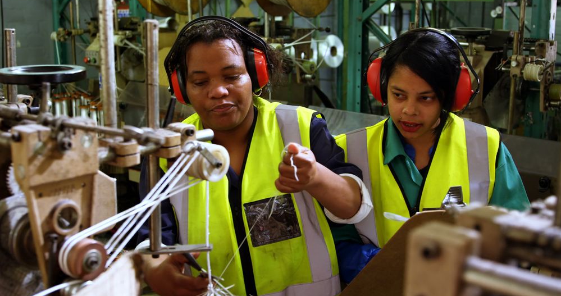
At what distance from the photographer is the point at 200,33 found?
5.77 feet

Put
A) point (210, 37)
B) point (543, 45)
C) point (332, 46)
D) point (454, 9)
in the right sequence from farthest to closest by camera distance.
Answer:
point (454, 9) → point (332, 46) → point (543, 45) → point (210, 37)

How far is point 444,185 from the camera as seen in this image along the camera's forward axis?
186cm

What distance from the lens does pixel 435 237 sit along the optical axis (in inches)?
27.5

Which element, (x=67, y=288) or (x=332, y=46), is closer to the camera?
(x=67, y=288)

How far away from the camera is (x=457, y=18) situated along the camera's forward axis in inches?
276

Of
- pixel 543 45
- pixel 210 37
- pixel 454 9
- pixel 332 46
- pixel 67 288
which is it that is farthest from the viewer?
pixel 454 9

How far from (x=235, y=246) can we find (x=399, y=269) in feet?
1.65

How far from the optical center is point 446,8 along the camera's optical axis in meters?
6.94

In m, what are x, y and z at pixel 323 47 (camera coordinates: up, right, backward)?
(0.75, 0.32, -4.51)

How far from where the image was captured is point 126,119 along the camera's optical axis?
470 cm

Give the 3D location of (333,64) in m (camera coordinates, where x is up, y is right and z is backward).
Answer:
(0.63, 0.40, -4.56)

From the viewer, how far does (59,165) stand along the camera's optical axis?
99cm

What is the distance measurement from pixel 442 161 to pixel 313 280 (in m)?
0.55

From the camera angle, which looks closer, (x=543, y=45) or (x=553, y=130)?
(x=543, y=45)

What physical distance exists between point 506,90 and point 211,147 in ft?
10.1

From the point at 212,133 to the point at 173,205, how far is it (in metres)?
0.58

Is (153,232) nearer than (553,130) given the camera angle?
Yes

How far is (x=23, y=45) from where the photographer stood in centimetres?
594

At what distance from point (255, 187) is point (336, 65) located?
2.92 metres

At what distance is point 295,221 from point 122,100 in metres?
3.22

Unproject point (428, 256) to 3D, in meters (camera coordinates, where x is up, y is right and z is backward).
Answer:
(-0.13, 0.18, -0.71)

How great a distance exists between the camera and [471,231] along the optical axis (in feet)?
2.41
